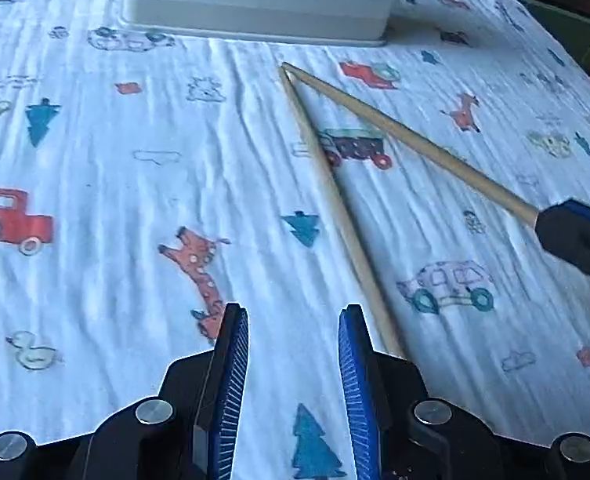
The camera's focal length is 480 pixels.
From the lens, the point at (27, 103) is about 21.4 centimeters away.
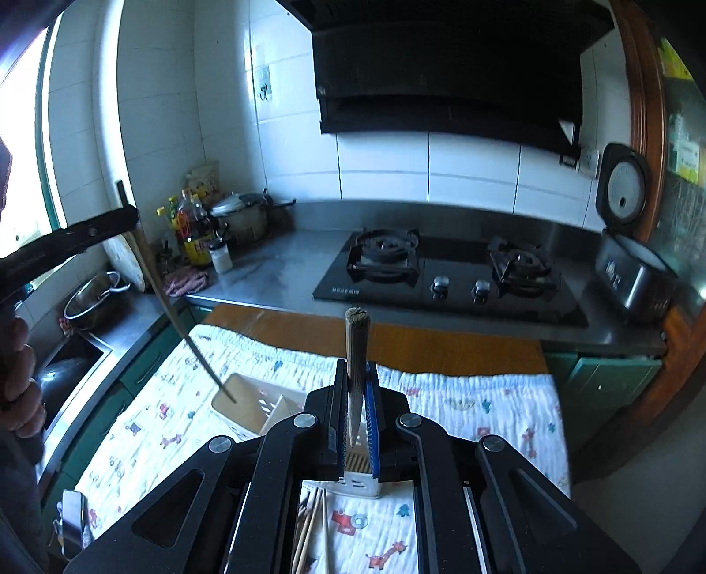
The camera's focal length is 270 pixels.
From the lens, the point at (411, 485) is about 28.9 centimeters away.
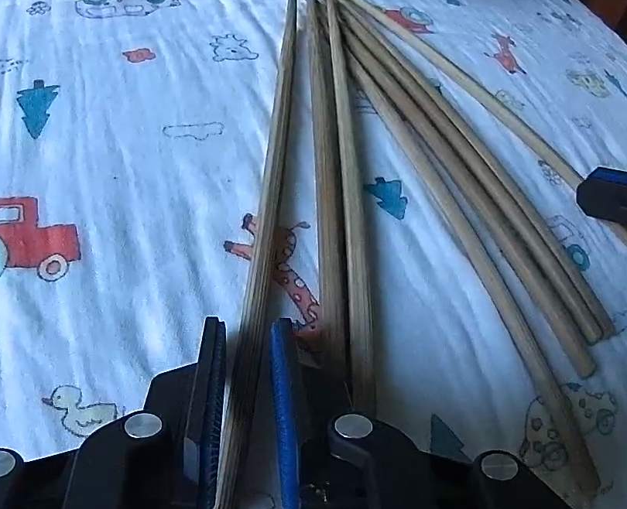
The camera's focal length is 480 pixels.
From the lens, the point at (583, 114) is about 25.0 centimeters away.
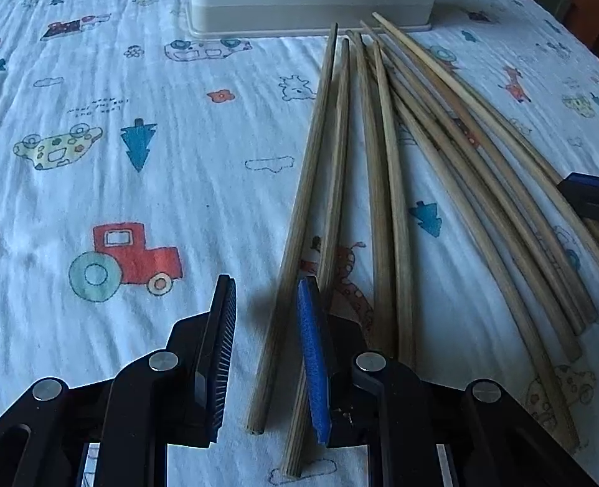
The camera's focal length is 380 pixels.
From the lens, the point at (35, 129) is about 16.4 centimeters away.
